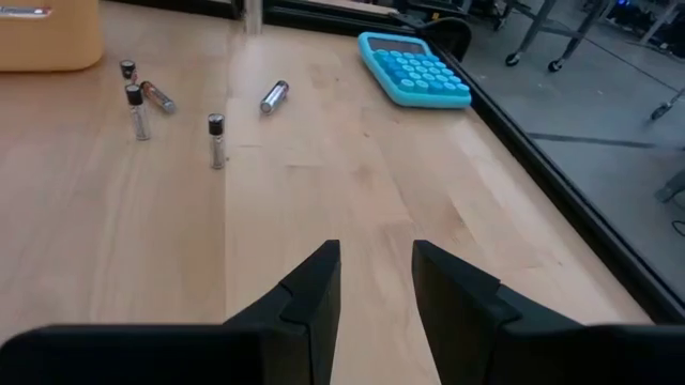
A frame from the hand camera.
If the small dark cylindrical battery @ (276,94) were turned to face away from the calculator @ (417,79), which way would it face in the image, right or left?
(A) left (B) right

A

To list the calculator @ (417,79) after the small dark cylindrical battery @ (276,94) when naming things across the image from one edge to the other, which edge, left or right, do you begin at?
(A) right (B) left

B

